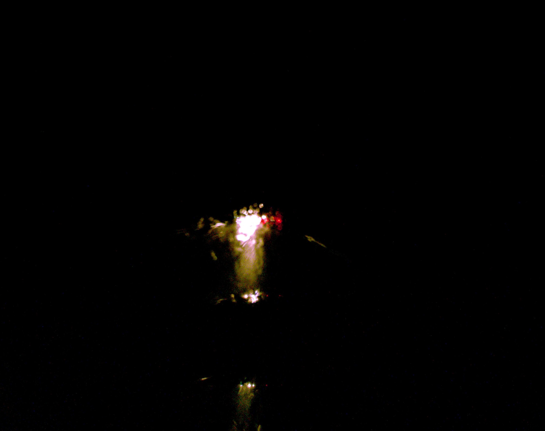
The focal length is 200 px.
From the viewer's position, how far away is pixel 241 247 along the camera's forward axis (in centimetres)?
988

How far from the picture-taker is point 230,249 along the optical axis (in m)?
9.36

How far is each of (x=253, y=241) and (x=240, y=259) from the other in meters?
5.23

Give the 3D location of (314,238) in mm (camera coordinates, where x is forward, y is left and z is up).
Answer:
(12161, -2249, -1396)

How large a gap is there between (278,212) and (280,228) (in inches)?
71.5

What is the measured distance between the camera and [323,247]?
30.0 ft

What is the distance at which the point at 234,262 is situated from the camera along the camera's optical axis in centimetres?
658

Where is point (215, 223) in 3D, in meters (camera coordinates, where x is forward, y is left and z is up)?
(40.27, 12.03, -1.77)

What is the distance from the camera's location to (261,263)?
662 cm

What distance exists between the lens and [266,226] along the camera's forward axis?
23369mm

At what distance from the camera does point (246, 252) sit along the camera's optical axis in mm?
8333

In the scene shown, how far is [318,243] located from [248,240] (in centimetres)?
449

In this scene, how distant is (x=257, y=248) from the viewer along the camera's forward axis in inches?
362

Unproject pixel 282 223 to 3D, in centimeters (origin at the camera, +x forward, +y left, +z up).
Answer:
(2351, -76, -108)

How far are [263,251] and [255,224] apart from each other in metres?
24.3

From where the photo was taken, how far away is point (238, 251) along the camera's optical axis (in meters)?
8.69
